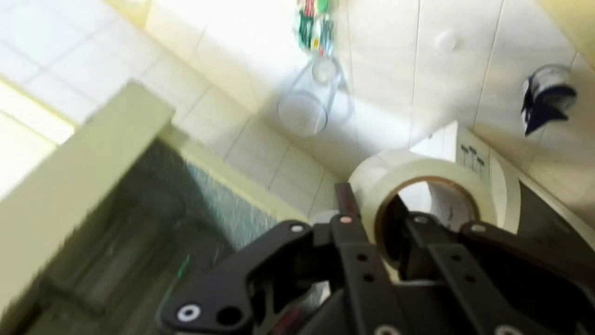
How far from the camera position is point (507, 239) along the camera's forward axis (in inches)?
4.46

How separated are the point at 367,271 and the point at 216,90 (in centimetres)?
70.6

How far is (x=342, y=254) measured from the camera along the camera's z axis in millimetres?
99

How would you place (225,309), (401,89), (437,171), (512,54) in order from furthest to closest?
(401,89) → (512,54) → (437,171) → (225,309)

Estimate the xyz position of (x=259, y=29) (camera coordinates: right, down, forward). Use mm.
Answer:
(-73, -251, 613)

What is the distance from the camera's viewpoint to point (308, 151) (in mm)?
806

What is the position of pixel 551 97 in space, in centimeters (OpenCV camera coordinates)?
(35.1, -10.0, 47.7)

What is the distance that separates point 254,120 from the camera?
76.2cm

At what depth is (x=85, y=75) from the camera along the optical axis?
596 mm

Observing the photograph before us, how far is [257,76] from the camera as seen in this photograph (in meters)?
0.691

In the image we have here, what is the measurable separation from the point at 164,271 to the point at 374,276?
21.11 inches

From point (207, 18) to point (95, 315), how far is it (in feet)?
1.708

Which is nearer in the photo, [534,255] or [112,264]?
[534,255]

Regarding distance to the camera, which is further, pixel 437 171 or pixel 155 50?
pixel 155 50

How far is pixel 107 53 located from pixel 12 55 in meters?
0.140

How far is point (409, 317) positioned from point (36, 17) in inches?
30.04

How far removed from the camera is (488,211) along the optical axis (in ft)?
0.485

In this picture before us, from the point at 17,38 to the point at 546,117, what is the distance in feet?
2.720

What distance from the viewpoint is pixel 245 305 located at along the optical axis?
0.087 metres

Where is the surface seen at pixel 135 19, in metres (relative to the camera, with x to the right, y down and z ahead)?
(-0.330, -0.301, 0.687)

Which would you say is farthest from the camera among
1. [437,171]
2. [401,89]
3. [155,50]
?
[155,50]

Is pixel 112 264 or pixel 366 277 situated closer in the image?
pixel 366 277

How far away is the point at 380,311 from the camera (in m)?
0.075
